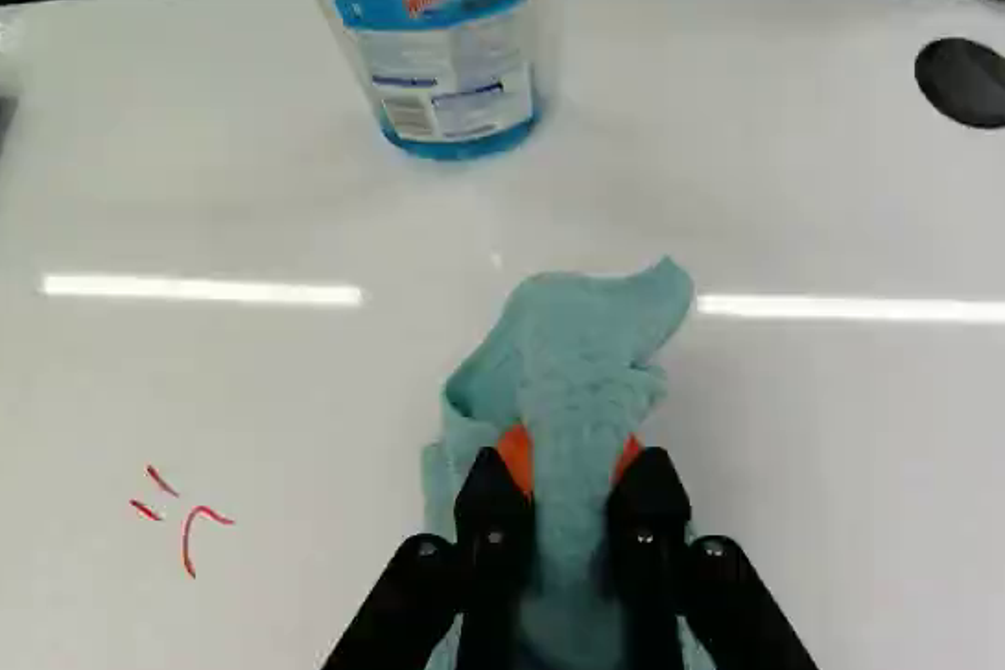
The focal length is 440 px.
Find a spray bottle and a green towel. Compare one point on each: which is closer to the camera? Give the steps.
Spray bottle: pixel (443, 58), depth ≈ 23.5 cm
Green towel: pixel (576, 346), depth ≈ 13.8 cm
Compare the depths: 13.8 < 23.5
Closer to the camera: green towel
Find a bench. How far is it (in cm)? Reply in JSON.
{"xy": [843, 510], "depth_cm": 25.3}
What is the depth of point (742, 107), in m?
0.324
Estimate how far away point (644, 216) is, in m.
0.301
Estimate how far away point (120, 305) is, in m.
0.280
